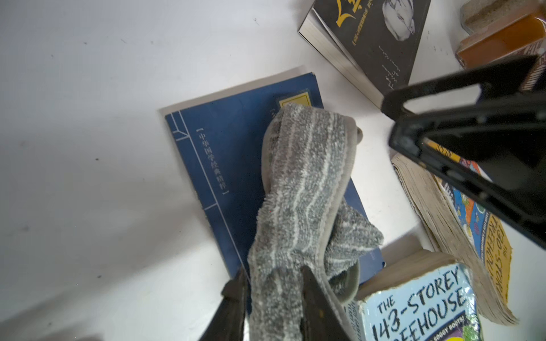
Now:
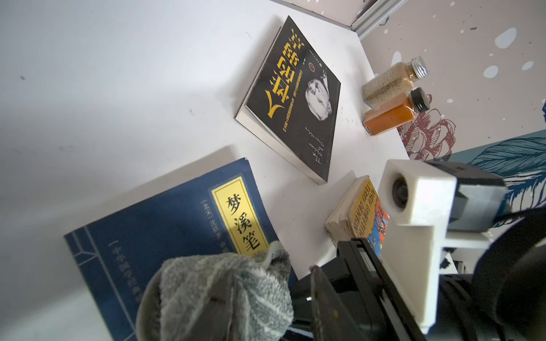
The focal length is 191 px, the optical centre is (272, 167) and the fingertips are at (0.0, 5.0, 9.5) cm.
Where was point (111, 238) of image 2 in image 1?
[198, 126]
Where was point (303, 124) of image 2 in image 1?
[376, 41]
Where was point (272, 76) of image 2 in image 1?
out of view
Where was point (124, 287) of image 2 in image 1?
[208, 167]
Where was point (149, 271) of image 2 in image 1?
[227, 160]
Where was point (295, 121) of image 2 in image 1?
[366, 36]
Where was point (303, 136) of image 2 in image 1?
[375, 55]
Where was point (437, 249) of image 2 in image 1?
out of view
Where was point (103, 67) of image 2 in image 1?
out of view
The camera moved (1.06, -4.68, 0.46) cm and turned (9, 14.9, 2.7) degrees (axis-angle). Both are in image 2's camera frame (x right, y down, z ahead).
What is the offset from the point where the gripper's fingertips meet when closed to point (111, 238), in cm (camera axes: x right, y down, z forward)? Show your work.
Match in image 1: (198, 126)
Lens distortion: small, but non-square pixels can throw off triangulation
Estimated depth ≈ 12.1 cm
Right of the camera ≈ -10.2 cm
Down from the camera ≈ 4.2 cm
From the fingertips = (right, down, depth) − fingertips = (-10.2, 4.2, 12.1) − (0.0, 5.0, 9.5) = (-10.2, -0.8, 2.6) cm
Would the fingertips close on that exact spot? no
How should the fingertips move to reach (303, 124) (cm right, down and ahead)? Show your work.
Match in image 1: (376, 41)
Lens distortion: small, but non-square pixels can throw off triangulation
Estimated depth ≈ 25.8 cm
Right of the camera ≈ 4.2 cm
Down from the camera ≈ -5.5 cm
From the fingertips = (right, down, depth) − fingertips = (4.2, -5.5, 25.8) − (0.0, 5.0, 9.5) = (4.2, -10.5, 16.3) cm
Would the fingertips close on that exact spot? no
